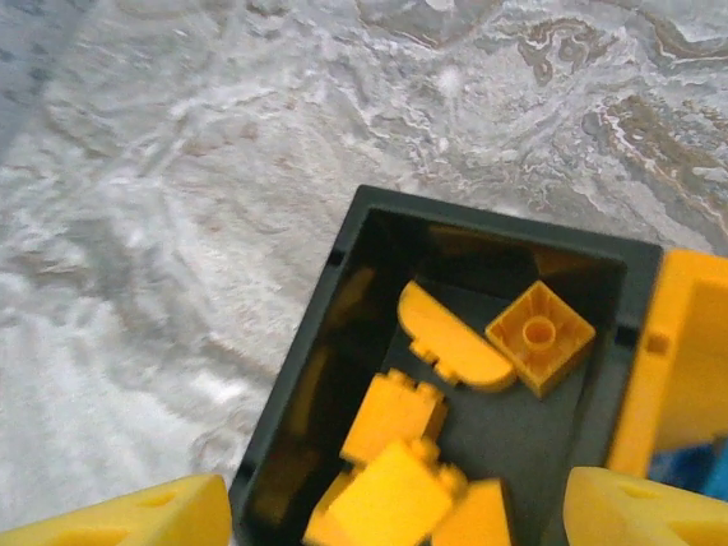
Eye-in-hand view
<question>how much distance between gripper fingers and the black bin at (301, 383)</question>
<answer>The straight-line distance between the gripper tips and the black bin at (301, 383) is 10.9 cm.</answer>
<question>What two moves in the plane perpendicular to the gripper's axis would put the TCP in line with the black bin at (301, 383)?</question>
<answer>The in-plane displacement from the gripper axis to the black bin at (301, 383) amounts to 3.6 cm to the left and 3.9 cm down.</answer>
